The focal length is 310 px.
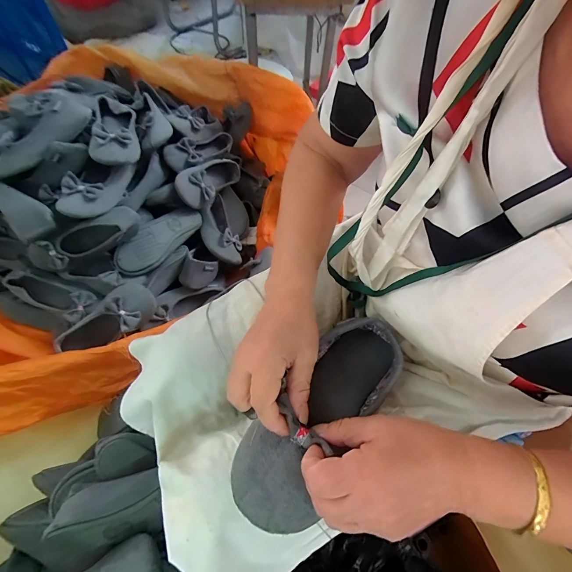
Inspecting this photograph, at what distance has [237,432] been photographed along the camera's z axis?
347 millimetres

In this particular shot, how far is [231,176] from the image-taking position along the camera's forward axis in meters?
0.90

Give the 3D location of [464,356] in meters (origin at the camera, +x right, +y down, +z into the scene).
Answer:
(0.135, 0.053, 0.237)

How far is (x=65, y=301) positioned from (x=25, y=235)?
169 millimetres

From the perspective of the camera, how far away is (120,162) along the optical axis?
691mm

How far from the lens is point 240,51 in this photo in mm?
1658

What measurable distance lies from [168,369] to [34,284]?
1.911 feet

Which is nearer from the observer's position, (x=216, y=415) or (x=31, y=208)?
(x=216, y=415)

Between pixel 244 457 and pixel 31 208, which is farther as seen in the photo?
pixel 31 208

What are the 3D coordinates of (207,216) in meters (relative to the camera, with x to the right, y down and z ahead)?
(-0.212, -0.186, 0.844)

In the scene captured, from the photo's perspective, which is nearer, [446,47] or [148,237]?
[446,47]

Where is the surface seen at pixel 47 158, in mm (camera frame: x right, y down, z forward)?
(-538, -289, 706)

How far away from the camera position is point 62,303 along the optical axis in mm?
744

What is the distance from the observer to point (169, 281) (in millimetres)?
803

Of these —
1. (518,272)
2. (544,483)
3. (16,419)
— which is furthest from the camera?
(16,419)

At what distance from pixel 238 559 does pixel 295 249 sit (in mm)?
301

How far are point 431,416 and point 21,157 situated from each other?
925 mm

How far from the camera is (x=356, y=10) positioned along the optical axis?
0.27 m

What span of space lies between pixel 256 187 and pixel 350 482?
0.92 meters

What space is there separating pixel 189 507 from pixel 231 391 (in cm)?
12.8

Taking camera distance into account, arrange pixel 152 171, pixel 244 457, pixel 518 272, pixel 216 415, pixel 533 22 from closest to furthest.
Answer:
pixel 533 22
pixel 518 272
pixel 244 457
pixel 216 415
pixel 152 171

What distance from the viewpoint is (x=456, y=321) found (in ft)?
0.77

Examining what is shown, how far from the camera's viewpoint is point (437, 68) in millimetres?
206
